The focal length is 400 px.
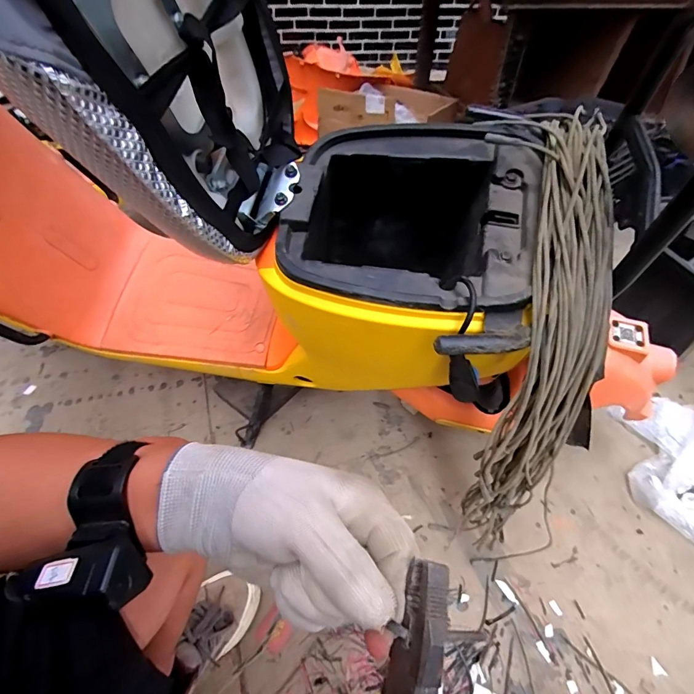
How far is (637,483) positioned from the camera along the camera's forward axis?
818 millimetres

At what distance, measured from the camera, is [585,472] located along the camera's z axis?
2.858ft

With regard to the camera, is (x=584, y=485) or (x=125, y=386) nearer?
(x=584, y=485)

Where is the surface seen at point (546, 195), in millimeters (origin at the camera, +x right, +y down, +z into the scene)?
(203, -154, 404)

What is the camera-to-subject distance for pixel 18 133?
22.41 inches

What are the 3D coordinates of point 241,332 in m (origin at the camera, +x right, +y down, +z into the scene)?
(-0.200, -0.027, 0.754)

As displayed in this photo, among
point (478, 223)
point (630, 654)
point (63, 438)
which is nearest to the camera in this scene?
point (63, 438)

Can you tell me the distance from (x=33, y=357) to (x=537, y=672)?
1246 mm

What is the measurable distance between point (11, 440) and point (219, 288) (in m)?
0.54

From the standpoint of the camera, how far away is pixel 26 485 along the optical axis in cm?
26.2

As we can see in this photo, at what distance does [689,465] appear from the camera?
84.0 centimetres

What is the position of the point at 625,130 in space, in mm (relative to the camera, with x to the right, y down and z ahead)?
(279, -217, 398)

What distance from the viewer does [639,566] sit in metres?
0.73

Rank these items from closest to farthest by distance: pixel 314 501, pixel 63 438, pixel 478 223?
pixel 314 501
pixel 63 438
pixel 478 223

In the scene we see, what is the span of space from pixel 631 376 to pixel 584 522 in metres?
0.35

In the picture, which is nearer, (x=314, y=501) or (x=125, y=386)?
(x=314, y=501)

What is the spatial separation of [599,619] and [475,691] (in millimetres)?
250

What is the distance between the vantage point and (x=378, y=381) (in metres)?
0.61

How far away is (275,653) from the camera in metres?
0.63

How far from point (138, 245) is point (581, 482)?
1.04 metres

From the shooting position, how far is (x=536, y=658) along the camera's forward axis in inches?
25.01

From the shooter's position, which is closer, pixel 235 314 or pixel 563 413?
pixel 563 413

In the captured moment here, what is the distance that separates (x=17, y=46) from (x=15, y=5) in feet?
0.06
